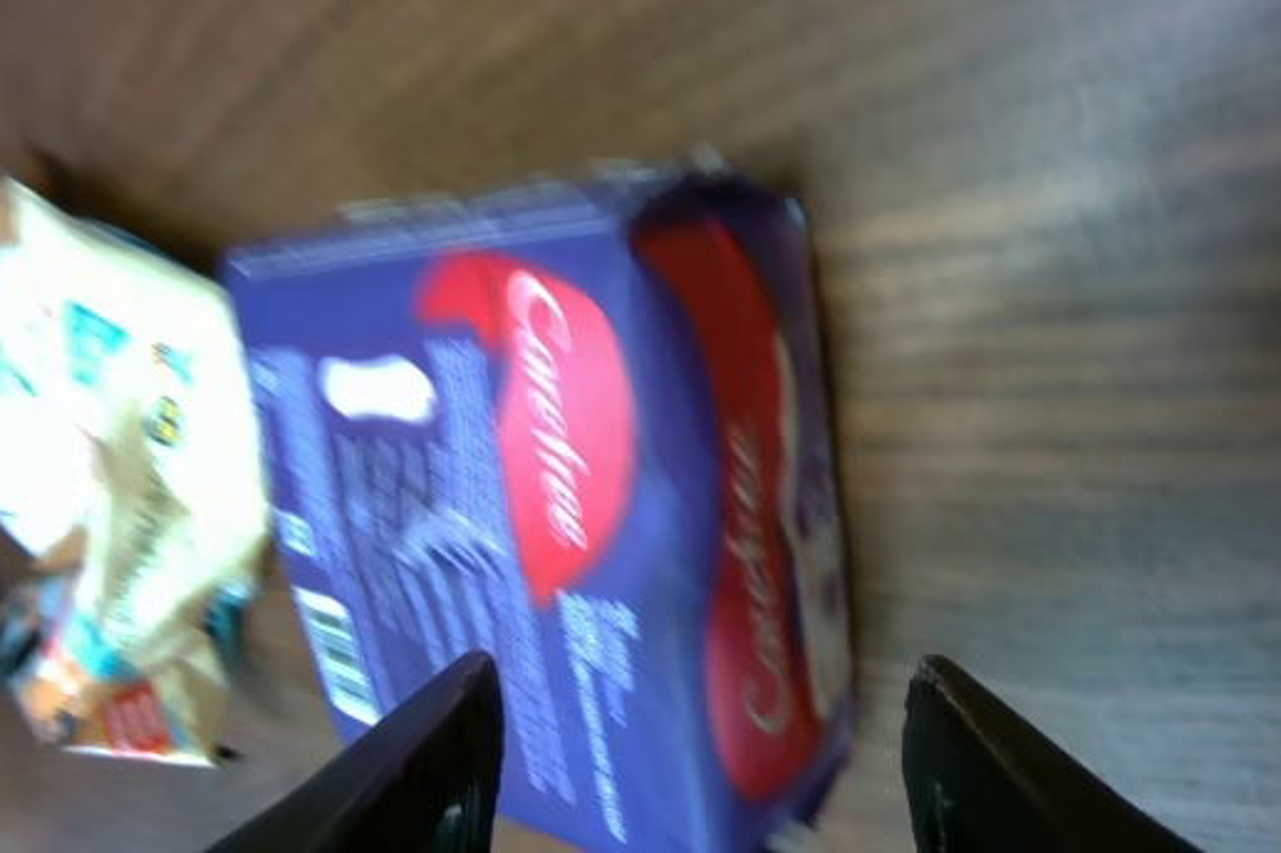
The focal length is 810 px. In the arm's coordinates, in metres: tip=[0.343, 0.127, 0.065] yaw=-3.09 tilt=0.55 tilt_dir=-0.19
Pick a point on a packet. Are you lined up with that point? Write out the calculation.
Packet: pixel (75, 335)
Where the gripper would land: (897, 484)
Offset right in the image ≈ -0.256 m
Offset up in the image ≈ 0.006 m
Image right, in the arm's axes = (cos(yaw), sin(yaw)) = (cos(-3.09), sin(-3.09)) = (-0.999, -0.052)
Image up, in the arm's axes = (-sin(yaw), cos(yaw)) = (0.052, -0.999)
Move = offset right × image right + offset up × image up = -0.256 × (-0.999, -0.052) + 0.006 × (0.052, -0.999) = (0.256, 0.007) m
New position = tip + move = (0.343, 0.127) + (0.256, 0.007) = (0.599, 0.134) m
Distance to move = √(0.256² + 0.007²) = 0.256 m
Lined up (within 0.02 m)? 0.256 ≥ 0.02, so no
